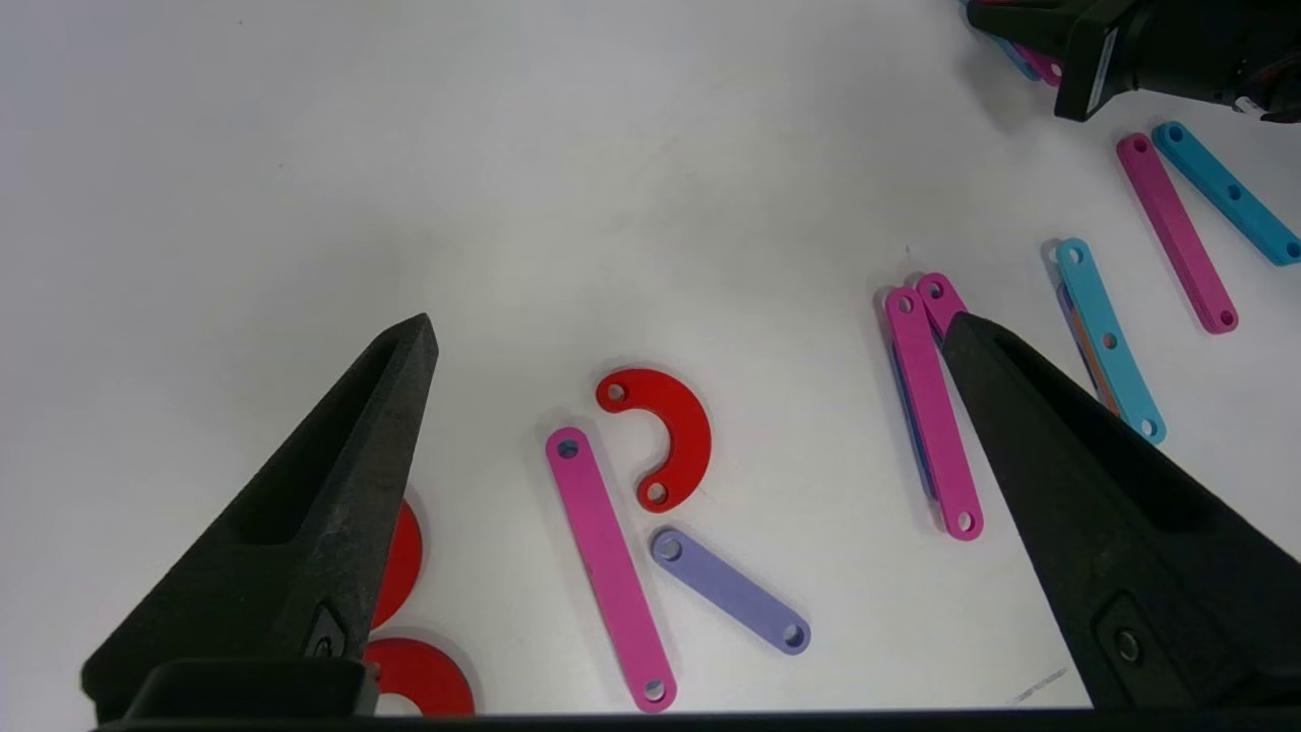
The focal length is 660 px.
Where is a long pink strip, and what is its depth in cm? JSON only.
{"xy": [906, 313], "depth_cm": 33.5}
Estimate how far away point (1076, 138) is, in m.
0.382
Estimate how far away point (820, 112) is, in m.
0.356
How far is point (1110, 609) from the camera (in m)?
0.081
